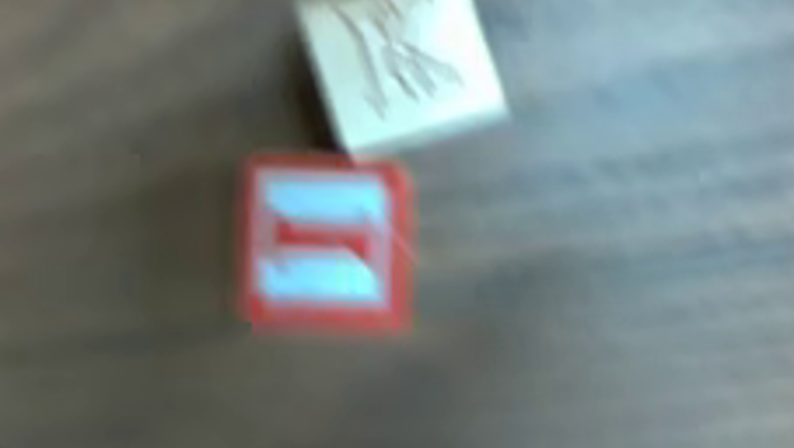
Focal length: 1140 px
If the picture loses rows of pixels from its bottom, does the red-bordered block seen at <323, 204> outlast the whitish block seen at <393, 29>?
no
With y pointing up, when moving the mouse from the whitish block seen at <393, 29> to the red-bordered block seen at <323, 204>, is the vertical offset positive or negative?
negative
